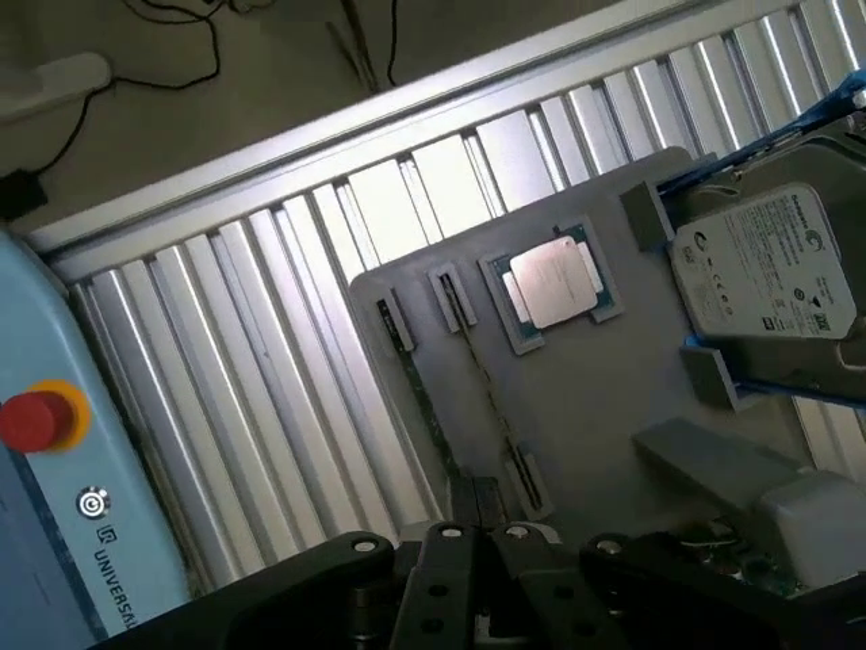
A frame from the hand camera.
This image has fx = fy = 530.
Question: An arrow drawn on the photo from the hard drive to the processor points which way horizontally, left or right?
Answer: Left.

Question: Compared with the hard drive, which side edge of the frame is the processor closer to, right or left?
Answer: Left.

